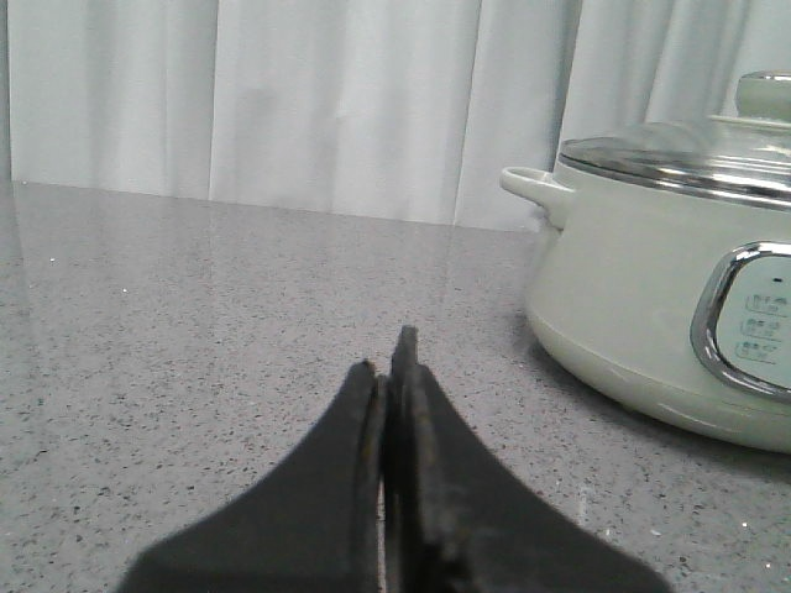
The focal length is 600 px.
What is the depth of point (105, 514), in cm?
23.5
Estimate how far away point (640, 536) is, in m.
0.251
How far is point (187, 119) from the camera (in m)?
0.751
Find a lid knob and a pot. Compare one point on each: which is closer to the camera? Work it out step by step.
Lid knob: at (761, 92), depth ≈ 35.3 cm
Pot: at (660, 290), depth ≈ 30.3 cm
Comparison: 30.3 < 35.3
Closer: pot
